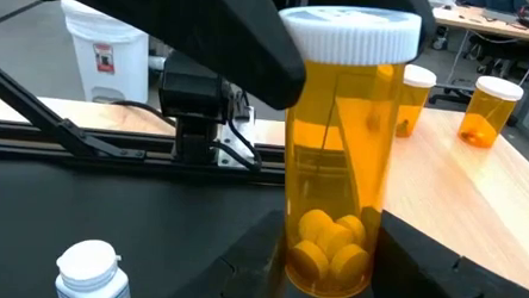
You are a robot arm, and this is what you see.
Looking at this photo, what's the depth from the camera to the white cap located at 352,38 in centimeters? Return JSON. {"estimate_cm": 6.3}
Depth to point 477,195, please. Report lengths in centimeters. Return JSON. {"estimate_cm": 32.3}
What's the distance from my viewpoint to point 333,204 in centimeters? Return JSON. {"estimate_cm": 8.2}
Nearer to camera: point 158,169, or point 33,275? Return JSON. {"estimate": "point 33,275"}
